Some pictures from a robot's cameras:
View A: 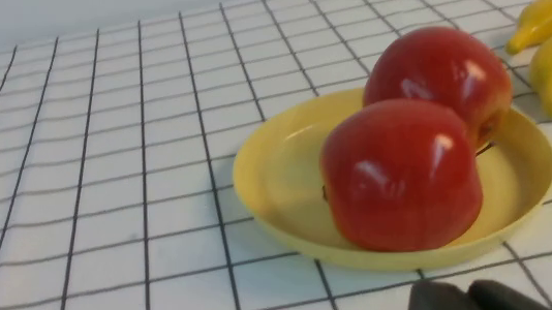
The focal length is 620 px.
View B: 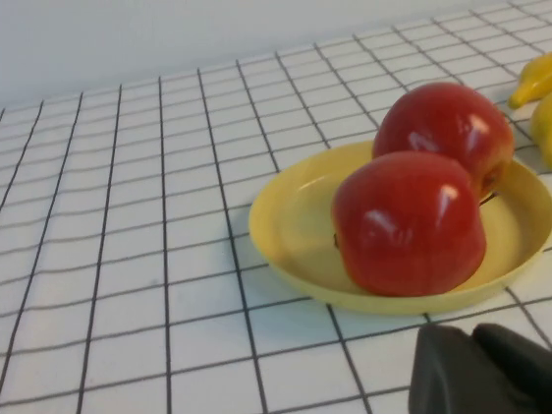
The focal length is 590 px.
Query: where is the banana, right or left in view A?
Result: Right.
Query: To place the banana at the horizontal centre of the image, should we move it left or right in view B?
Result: Left.
